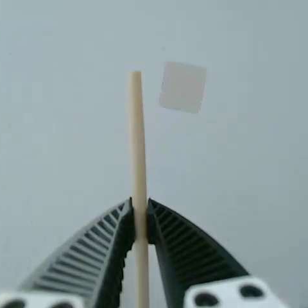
Question: How far off is the pale wall seen at (x=268, y=128) from whoever took this picture (centimeters)?
Answer: From where the picture was taken, the pale wall seen at (x=268, y=128) is about 41.7 centimetres away.

Question: Okay, how far behind the spot at (x=188, y=111) does the spot at (x=292, y=257) sit (centimeters)?
Answer: The depth of the spot at (x=292, y=257) exceeds that of the spot at (x=188, y=111) by 9.6 centimetres.

Question: how far is the spot at (x=80, y=183) from the pale wall seen at (x=268, y=128) in real life
Measure in centimeters.
Answer: The spot at (x=80, y=183) lies at a distance from the pale wall seen at (x=268, y=128) of about 27.3 centimetres.

